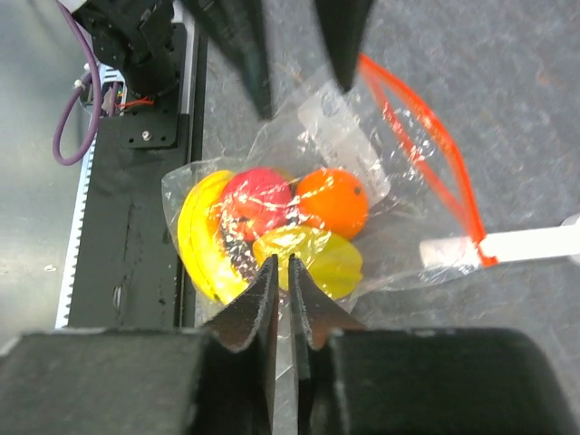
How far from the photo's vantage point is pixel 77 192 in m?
0.421

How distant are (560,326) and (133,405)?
1.436 ft

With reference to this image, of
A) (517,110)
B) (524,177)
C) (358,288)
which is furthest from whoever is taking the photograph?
(517,110)

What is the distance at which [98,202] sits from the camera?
41.3cm

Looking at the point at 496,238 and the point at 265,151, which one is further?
the point at 265,151

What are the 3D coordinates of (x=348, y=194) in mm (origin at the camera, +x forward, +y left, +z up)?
(331, -56, 22)

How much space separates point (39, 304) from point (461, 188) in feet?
1.591

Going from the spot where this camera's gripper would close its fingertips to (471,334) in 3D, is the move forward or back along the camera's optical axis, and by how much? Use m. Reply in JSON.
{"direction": "back", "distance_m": 0.115}

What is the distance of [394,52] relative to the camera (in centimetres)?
47.3

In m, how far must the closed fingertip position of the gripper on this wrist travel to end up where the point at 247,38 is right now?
0.098

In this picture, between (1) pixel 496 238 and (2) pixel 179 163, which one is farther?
(2) pixel 179 163

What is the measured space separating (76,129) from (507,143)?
53.7 centimetres

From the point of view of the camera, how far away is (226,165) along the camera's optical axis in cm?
42.5

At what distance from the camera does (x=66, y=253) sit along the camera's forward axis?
0.396m

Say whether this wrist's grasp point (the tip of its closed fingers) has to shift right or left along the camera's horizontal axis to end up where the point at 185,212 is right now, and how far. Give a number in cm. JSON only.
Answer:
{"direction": "left", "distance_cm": 9.7}

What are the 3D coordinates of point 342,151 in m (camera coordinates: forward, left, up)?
(0.425, -0.064, 0.080)

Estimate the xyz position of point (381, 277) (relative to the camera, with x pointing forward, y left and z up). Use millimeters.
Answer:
(375, -99, -63)

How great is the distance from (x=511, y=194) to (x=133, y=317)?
438 millimetres

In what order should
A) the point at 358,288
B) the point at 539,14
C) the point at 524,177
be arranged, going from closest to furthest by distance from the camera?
1. the point at 358,288
2. the point at 524,177
3. the point at 539,14

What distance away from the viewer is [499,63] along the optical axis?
460 millimetres

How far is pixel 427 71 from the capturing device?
1.512ft

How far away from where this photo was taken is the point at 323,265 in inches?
11.84

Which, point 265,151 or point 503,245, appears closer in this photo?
point 503,245

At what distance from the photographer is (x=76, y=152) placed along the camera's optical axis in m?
0.439

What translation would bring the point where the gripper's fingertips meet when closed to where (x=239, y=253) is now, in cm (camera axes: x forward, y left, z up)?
(15.7, 4.0, -0.9)

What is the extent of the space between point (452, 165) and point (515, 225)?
9.4 centimetres

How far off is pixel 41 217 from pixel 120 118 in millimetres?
153
